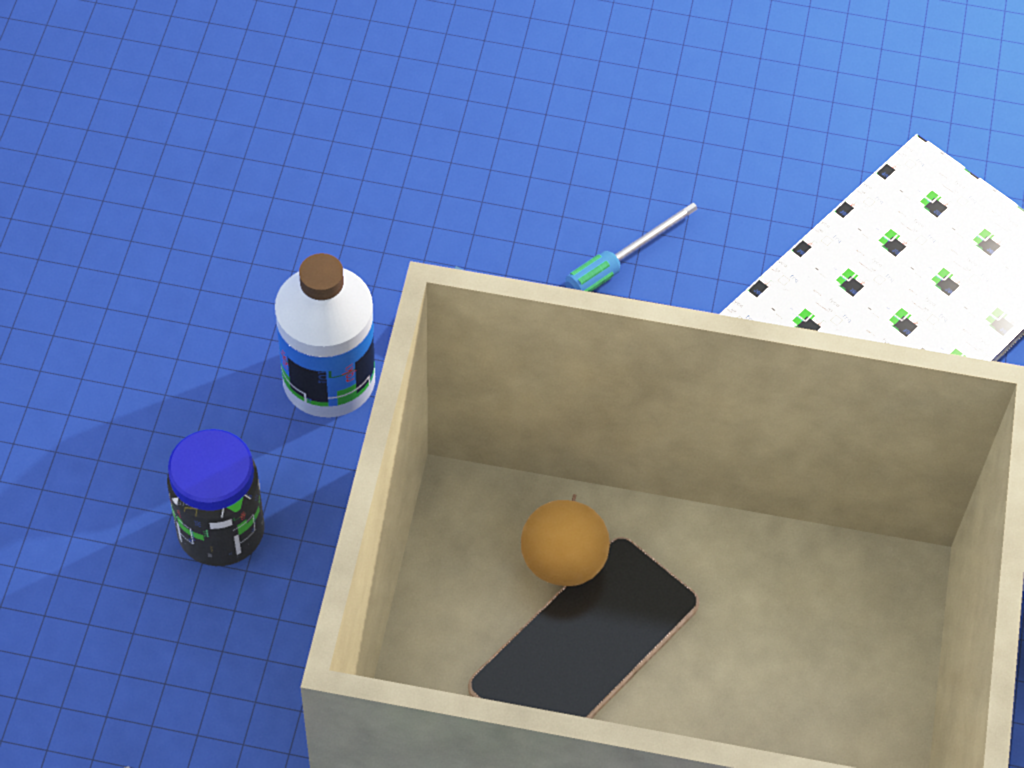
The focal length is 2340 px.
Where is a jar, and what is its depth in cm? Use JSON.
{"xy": [215, 497], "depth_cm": 153.4}
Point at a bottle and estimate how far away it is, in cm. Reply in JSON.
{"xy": [326, 338], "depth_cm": 159.6}
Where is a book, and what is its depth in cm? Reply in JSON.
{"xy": [906, 263], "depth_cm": 174.5}
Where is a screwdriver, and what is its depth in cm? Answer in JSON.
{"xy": [611, 261], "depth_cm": 173.4}
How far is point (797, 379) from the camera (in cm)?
149.2
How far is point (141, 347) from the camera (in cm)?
170.5
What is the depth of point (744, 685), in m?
1.574
